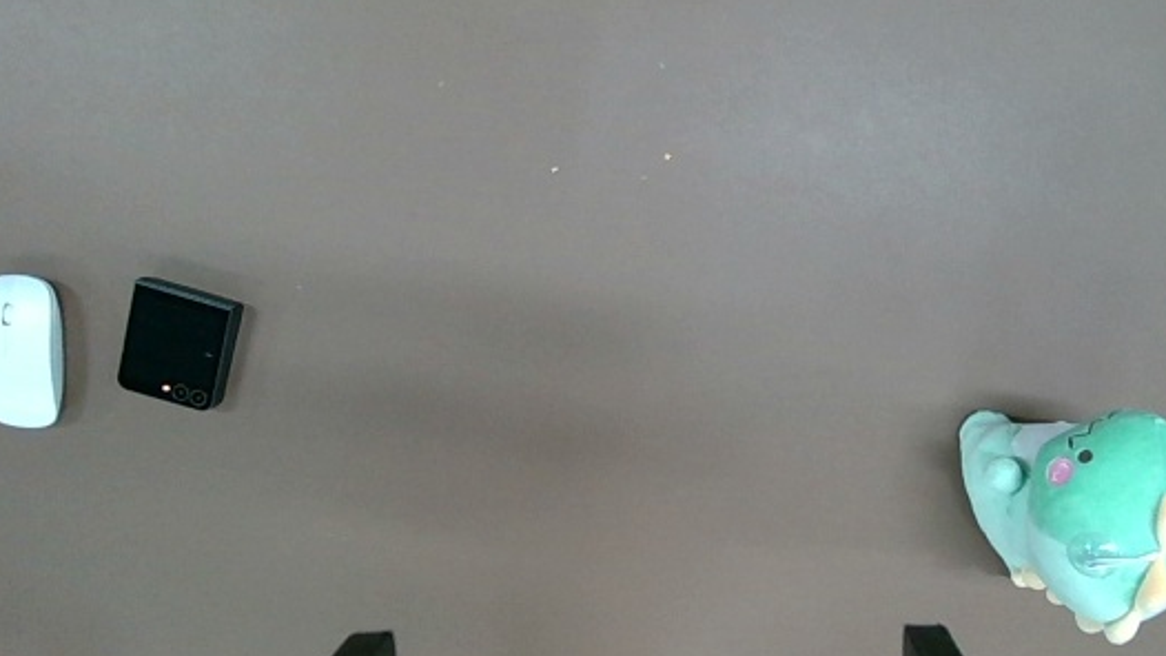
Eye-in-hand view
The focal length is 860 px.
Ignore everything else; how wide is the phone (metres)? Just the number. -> 0.077
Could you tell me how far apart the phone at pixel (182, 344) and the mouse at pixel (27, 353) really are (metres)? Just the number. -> 0.107
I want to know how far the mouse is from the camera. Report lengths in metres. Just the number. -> 0.607
